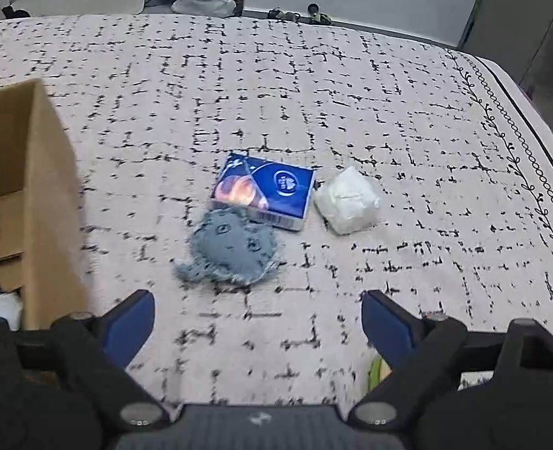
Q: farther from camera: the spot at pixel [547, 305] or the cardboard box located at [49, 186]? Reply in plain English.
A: The more distant is the spot at pixel [547, 305].
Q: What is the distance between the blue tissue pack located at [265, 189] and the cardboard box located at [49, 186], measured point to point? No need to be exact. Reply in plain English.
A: I'd say 16 cm.
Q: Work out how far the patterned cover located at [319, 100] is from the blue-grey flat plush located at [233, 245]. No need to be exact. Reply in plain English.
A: My estimate is 22 cm.
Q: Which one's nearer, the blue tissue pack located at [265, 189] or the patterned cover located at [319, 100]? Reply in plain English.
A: The blue tissue pack, it seems.
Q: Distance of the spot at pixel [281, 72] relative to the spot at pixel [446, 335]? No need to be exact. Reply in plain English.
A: 42 cm or so.
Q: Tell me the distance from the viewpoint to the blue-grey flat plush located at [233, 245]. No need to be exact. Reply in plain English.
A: It's about 28 cm away.
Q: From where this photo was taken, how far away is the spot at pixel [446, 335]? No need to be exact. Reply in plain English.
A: The camera is 9 cm from the spot at pixel [446, 335].
